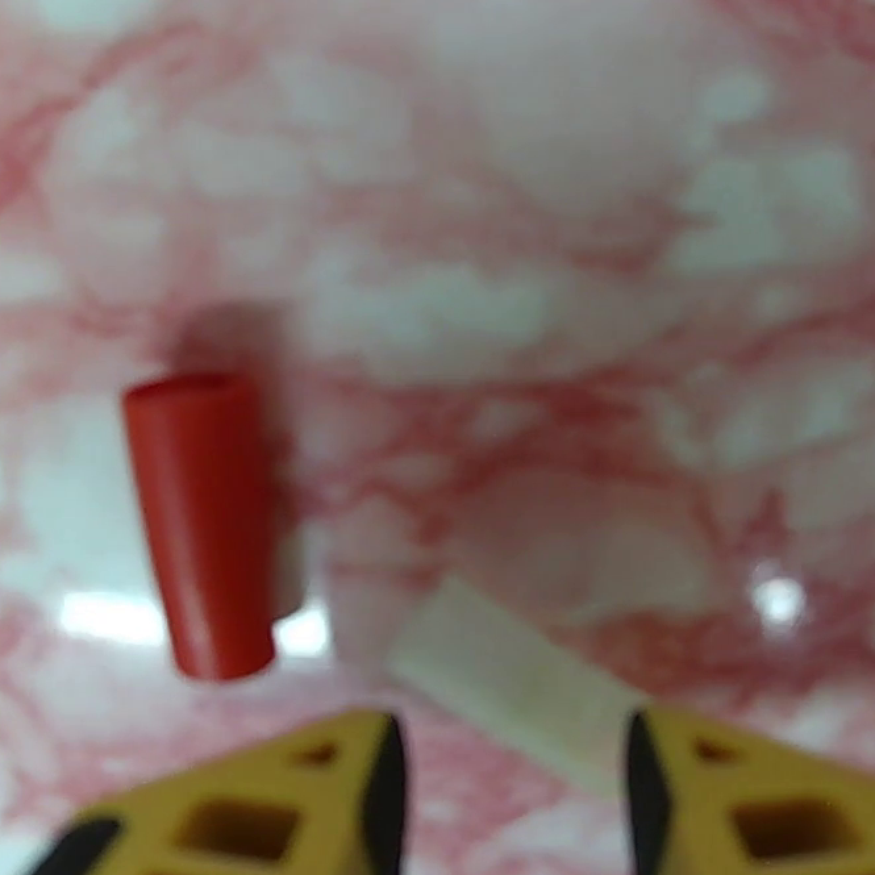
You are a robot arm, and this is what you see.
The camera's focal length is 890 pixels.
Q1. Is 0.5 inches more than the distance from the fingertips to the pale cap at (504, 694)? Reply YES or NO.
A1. NO

